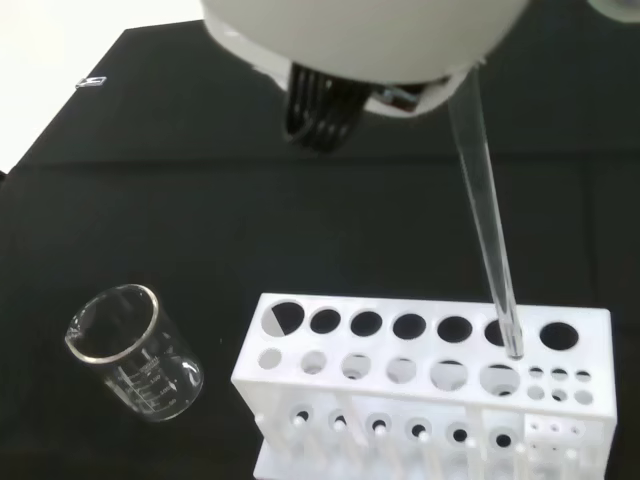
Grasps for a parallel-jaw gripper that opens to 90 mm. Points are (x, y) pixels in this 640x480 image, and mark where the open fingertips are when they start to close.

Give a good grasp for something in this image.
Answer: [[77, 379], [176, 303]]

